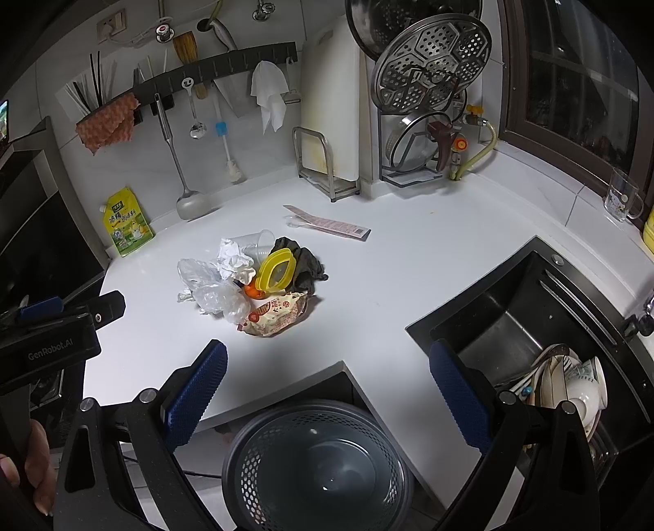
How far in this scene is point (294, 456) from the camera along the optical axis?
438mm

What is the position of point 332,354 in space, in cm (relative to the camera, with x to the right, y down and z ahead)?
(0.6, 9.7, 31.1)

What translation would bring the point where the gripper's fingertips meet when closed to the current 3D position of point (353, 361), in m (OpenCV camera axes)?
(0.030, 0.067, 0.173)

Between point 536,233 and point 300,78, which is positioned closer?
point 536,233

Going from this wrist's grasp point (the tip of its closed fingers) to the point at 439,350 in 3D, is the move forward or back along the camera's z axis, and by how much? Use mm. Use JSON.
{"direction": "back", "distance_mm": 31}

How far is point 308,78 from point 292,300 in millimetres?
550

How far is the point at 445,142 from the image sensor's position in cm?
41.6

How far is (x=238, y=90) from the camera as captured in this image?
47.2 cm

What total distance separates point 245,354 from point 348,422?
0.622 feet

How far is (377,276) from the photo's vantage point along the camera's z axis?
40.2 centimetres

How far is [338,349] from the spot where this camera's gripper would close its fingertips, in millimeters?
196

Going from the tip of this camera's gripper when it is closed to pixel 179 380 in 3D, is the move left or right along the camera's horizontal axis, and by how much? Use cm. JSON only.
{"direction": "left", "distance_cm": 5.5}

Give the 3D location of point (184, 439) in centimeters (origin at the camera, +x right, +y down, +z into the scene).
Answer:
(-5.0, 5.6, 6.3)

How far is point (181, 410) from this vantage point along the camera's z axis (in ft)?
0.214

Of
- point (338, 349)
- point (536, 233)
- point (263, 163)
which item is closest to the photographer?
point (338, 349)

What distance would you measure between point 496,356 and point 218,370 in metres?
0.567

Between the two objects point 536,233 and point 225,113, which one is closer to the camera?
point 536,233

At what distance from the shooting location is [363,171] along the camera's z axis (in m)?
0.570

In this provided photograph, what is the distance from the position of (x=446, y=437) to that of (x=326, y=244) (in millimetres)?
376

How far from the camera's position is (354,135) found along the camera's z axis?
428mm

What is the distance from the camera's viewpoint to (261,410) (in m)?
0.325

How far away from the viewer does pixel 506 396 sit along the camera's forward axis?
6.2 cm

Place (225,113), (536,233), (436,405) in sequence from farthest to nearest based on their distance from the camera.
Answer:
1. (225,113)
2. (536,233)
3. (436,405)

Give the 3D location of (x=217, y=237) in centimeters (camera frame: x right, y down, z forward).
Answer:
(-25.7, -9.5, 53.9)

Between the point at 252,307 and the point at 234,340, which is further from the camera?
the point at 252,307

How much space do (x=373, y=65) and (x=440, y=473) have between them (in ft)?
2.057

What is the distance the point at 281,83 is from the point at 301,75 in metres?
0.086
